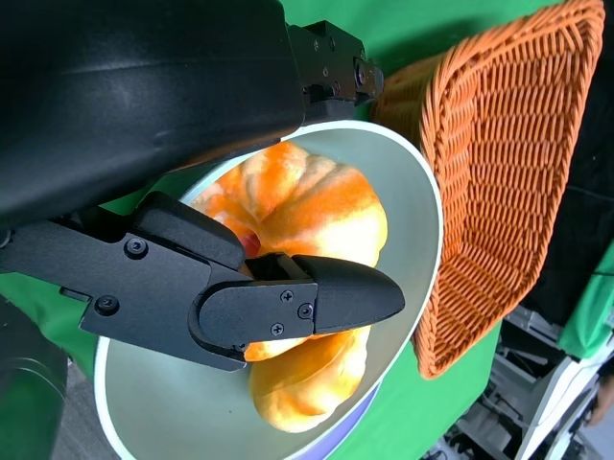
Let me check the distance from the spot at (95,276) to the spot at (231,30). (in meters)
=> 0.059
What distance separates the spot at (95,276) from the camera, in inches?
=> 3.2
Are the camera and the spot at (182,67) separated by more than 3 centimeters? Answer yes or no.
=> yes
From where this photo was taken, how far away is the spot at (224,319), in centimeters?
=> 9.7
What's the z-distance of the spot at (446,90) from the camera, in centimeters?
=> 20.2
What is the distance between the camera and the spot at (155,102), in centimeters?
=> 6.2
